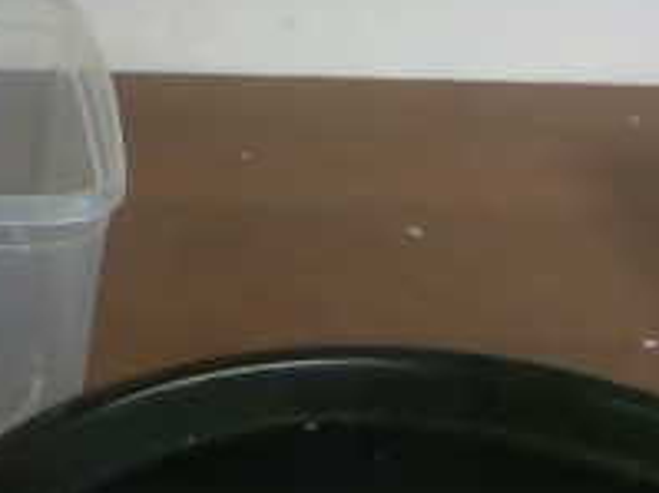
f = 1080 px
Query: Less than 0.2m from the camera: is that where the spot at pixel (x=528, y=319) is? Yes or no?
Result: no
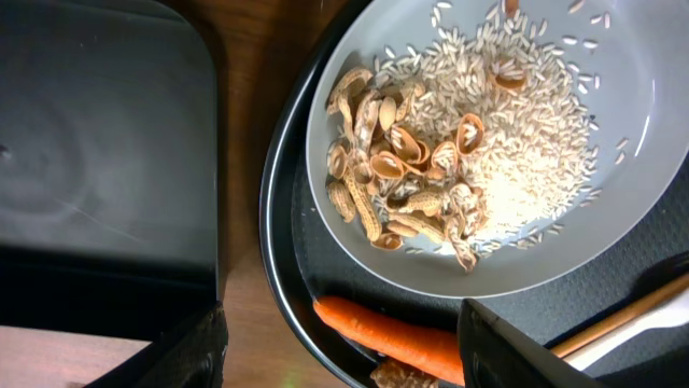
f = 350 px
Query: Less than 0.08m from the camera: is that where the spot at pixel (x=661, y=160) is? Yes or no?
Result: no
